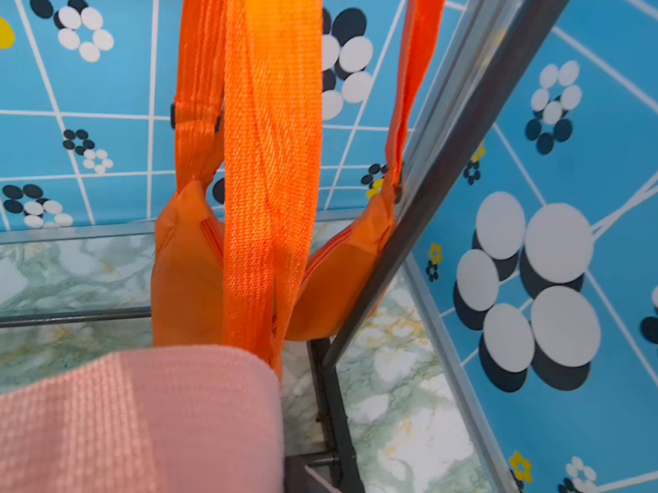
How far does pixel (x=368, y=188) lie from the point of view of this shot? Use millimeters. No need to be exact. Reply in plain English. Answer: The depth is 692 millimeters.
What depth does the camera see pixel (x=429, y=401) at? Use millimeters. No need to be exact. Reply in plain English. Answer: 516 millimeters from the camera.
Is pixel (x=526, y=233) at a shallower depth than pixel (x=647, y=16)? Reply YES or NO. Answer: NO.
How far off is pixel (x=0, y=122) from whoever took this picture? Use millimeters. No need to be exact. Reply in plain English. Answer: I'd estimate 414 millimeters.
